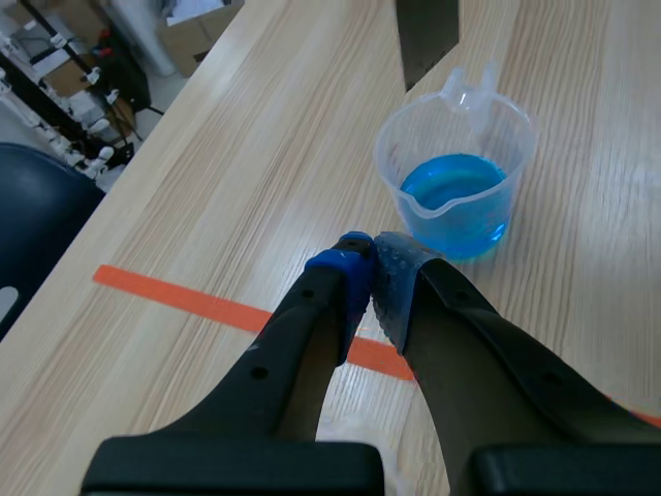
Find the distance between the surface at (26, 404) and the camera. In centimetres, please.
34.5 centimetres
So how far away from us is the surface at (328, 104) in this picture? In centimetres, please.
43.0 centimetres
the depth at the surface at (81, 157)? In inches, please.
64.1 inches
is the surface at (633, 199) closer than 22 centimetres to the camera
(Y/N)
N
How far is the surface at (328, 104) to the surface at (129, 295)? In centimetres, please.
27.5 centimetres
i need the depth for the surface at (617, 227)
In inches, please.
10.7 inches
